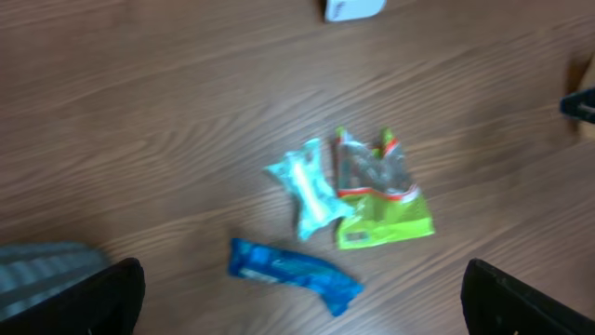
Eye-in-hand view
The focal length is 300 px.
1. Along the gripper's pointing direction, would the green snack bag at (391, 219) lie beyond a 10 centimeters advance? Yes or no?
yes
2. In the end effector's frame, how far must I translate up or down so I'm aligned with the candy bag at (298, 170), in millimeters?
down: 106 millimeters
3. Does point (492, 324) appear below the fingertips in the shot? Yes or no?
yes
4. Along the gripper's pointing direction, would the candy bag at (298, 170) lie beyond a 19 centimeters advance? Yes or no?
yes
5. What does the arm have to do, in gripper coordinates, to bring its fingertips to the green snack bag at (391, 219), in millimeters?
right: 129 millimeters / down: 175 millimeters / forward: 274 millimeters
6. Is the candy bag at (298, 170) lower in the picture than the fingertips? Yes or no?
no
